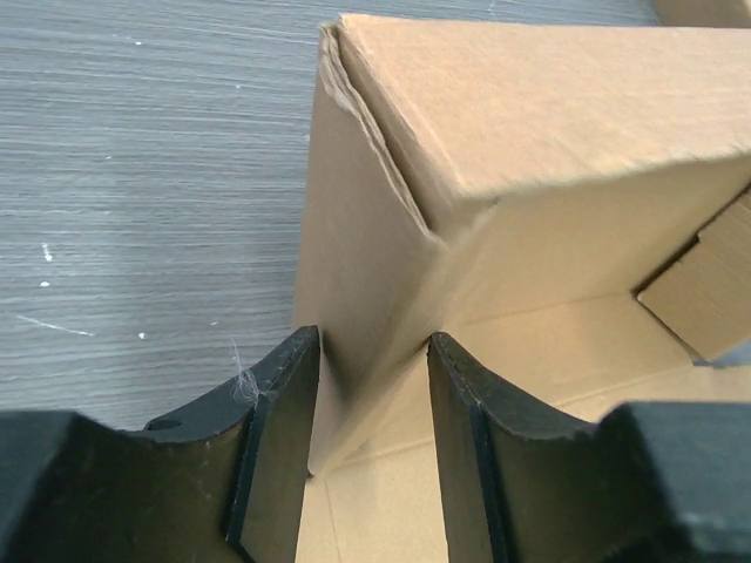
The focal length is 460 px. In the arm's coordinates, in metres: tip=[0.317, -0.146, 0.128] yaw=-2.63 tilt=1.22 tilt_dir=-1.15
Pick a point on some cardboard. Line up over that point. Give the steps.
Cardboard: at (509, 176)
Where the gripper would land: (369, 335)
Error right in the image ≈ 0.013 m
Error up in the image ≈ 0.020 m
Image right, in the arm's axes = (cos(yaw), sin(yaw)) = (cos(-2.63), sin(-2.63)) = (-0.872, -0.490)
Image up, in the arm's axes = (-sin(yaw), cos(yaw)) = (0.490, -0.872)
Move = error right × image right + error up × image up = 0.013 × (-0.872, -0.490) + 0.020 × (0.490, -0.872) = (-0.002, -0.024) m
Target = tip + move = (0.317, -0.146) + (-0.002, -0.024) = (0.315, -0.170) m
Length of the move = √((-0.002)² + (-0.024)²) = 0.024 m
Lined up before moving (within 0.02 m)? 0.024 ≥ 0.02, so no
